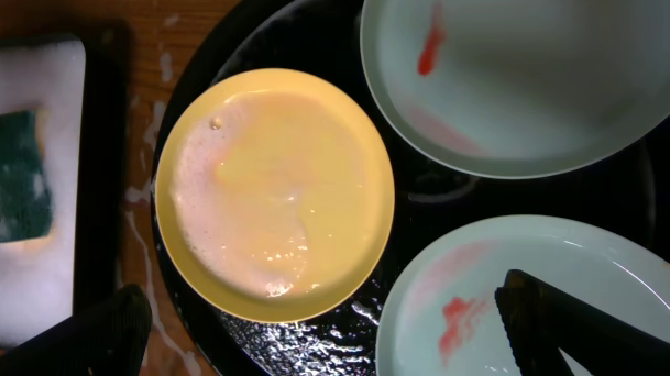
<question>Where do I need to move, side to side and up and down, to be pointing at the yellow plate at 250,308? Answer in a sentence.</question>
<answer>Before approaching the yellow plate at 250,308, the arm must first move 49 millimeters left and 130 millimeters down.</answer>
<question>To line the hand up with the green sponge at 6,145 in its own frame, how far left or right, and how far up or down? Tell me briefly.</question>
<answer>Shift 274 millimeters left and 33 millimeters down.</answer>
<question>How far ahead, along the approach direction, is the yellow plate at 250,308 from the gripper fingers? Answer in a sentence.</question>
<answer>The along-axis distance from the fingertips to the yellow plate at 250,308 works out to 130 millimeters.</answer>
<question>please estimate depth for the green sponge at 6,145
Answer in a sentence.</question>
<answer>The distance between the lens and the green sponge at 6,145 is 312 millimeters.</answer>
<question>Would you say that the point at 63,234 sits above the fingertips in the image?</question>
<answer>Yes.</answer>
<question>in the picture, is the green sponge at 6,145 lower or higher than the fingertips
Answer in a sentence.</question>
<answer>In the picture, the green sponge at 6,145 appears higher than the fingertips.</answer>
